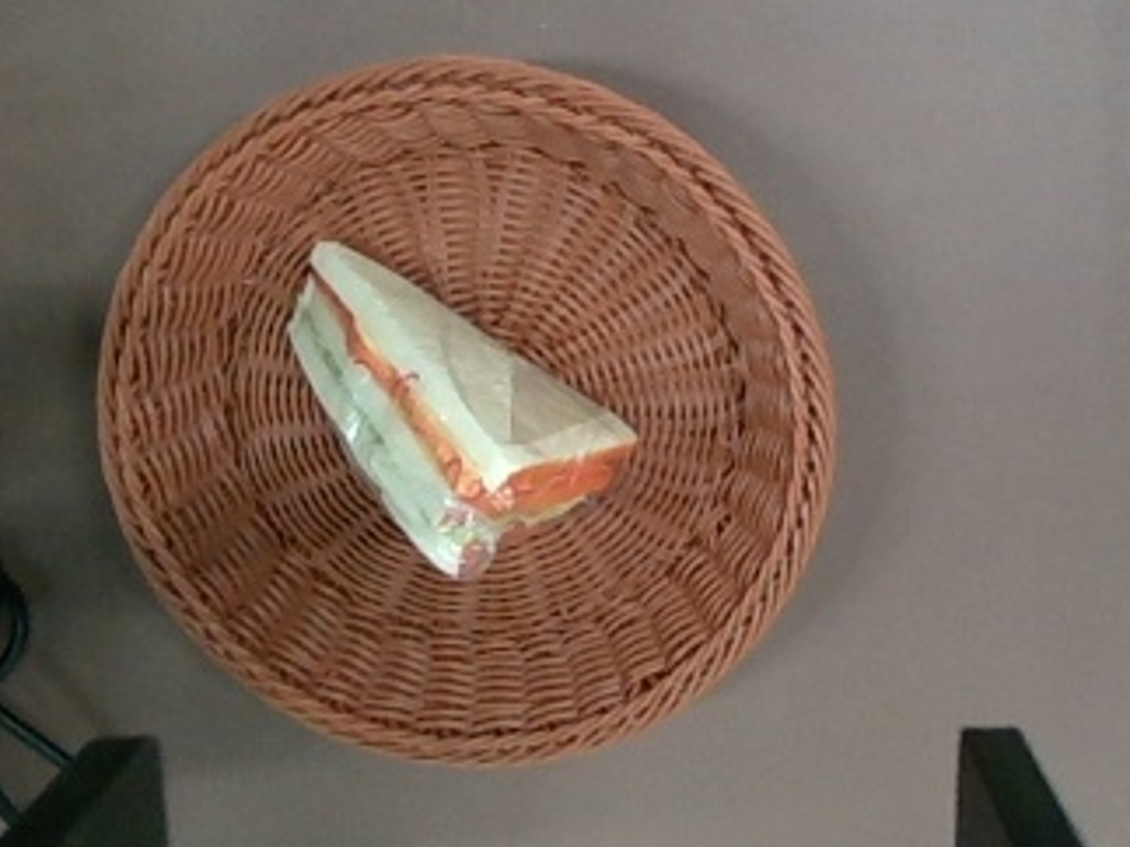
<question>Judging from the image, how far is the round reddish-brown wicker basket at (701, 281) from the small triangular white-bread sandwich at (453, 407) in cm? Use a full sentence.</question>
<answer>A string stretched from the round reddish-brown wicker basket to the small triangular white-bread sandwich would measure 13.0 centimeters.</answer>
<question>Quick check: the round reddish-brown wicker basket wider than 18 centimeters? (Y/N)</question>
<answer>Y</answer>
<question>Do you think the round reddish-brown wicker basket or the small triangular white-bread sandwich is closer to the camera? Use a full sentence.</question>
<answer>Between the round reddish-brown wicker basket and the small triangular white-bread sandwich, the one that comes first in depth is the small triangular white-bread sandwich.</answer>
